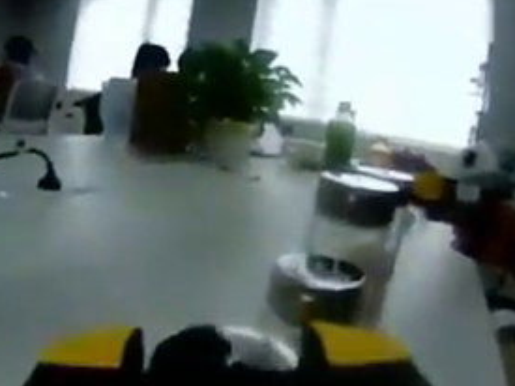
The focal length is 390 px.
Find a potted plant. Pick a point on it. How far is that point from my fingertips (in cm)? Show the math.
Where the fingertips would meet: at (217, 307), depth ≈ 12.4 cm
Potted plant: at (238, 85), depth ≈ 109.4 cm
Forward = object depth − fingertip depth = 109.4 − 12.4 = 97.0 cm
Right of the fingertips ≈ 4.0 cm
Down from the fingertips ≈ -25.0 cm
Distance = √(forward² + right² + down²) = √(97.0² + 4.0² + (-25.0)²) = 100.2 cm
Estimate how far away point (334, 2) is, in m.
2.604
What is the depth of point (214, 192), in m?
0.744
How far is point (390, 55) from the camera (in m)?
2.395
